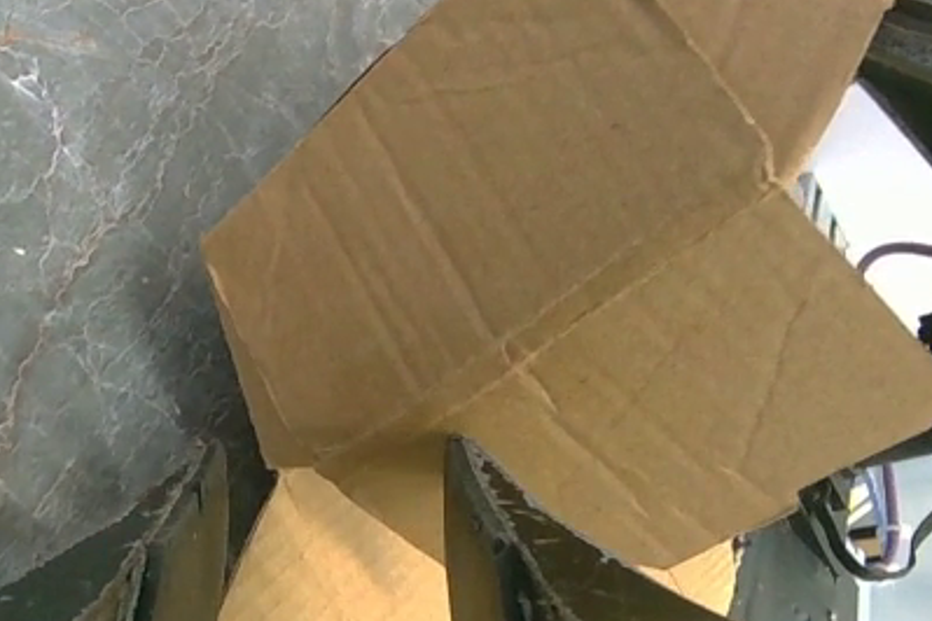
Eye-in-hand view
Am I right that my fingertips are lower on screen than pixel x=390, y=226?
yes
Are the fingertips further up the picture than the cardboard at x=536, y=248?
no
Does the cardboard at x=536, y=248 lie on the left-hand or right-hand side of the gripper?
right
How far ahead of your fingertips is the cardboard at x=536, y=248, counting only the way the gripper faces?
roughly 1.6 cm
